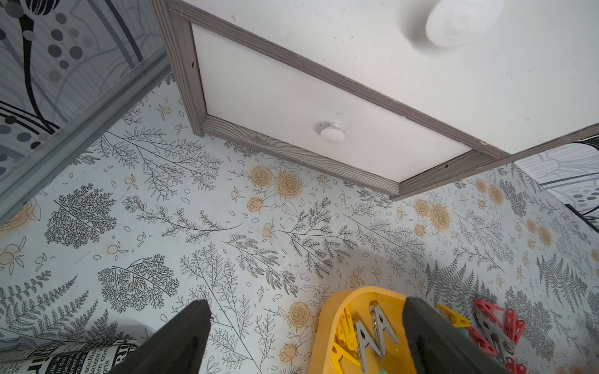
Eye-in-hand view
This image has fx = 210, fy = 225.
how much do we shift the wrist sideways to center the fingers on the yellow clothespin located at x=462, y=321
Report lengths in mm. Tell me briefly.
245 mm to the right, roughly.

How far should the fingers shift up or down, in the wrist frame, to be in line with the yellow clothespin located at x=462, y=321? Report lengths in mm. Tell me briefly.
Should be 230 mm down.

